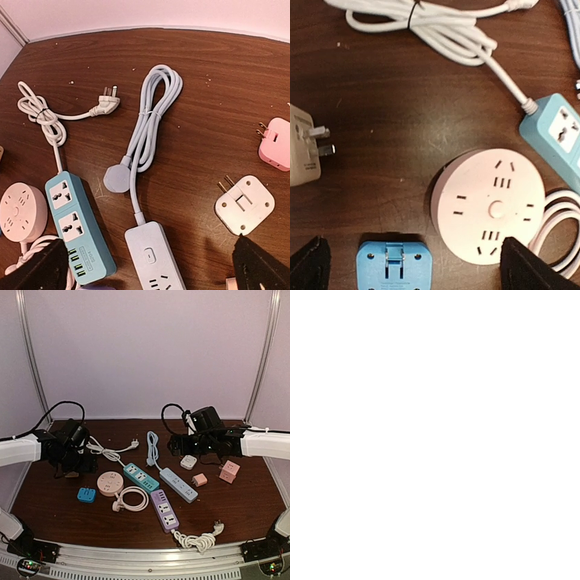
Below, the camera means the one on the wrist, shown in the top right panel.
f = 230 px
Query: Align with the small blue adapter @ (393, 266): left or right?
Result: My answer: left.
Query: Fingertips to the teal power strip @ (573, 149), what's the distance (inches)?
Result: Around 7.2 inches to the teal power strip @ (573, 149).
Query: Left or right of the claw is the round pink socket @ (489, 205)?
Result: right
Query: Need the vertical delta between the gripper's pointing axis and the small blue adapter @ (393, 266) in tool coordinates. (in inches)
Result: 3.4 inches down in the tool frame.
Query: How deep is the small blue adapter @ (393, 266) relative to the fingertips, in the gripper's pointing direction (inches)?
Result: 1.9 inches forward.
